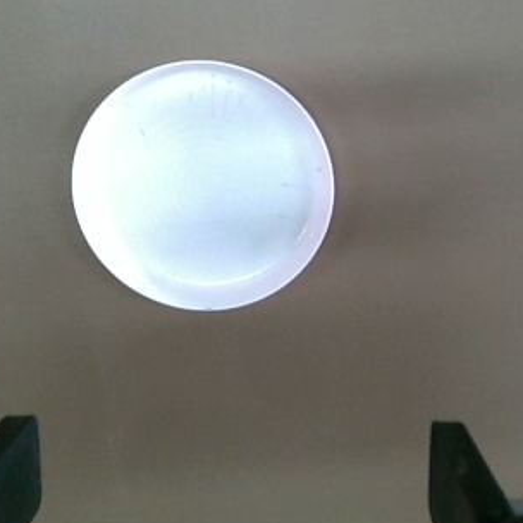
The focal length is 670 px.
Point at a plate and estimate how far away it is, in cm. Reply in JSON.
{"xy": [202, 164], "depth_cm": 48.4}
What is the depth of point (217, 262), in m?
0.504
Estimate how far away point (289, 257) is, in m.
0.495
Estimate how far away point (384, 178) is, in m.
0.490
